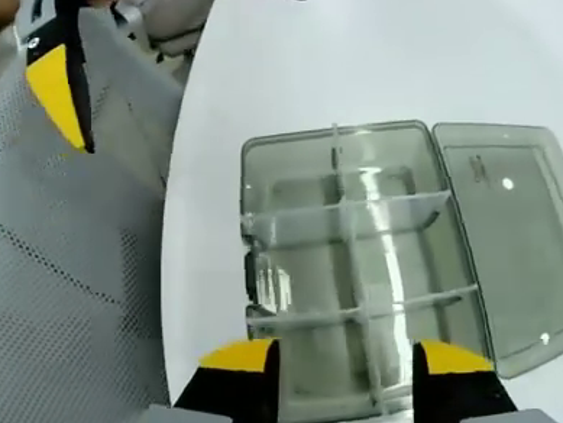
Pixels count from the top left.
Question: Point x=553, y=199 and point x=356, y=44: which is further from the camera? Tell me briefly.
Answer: Probably point x=356, y=44.

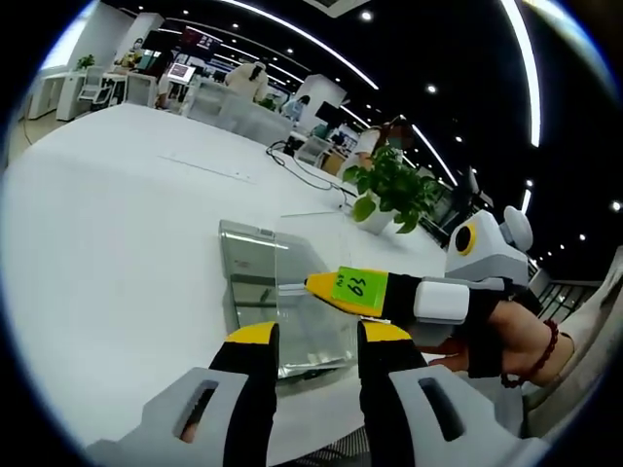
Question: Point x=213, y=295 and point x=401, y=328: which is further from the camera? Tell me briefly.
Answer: Probably point x=213, y=295.

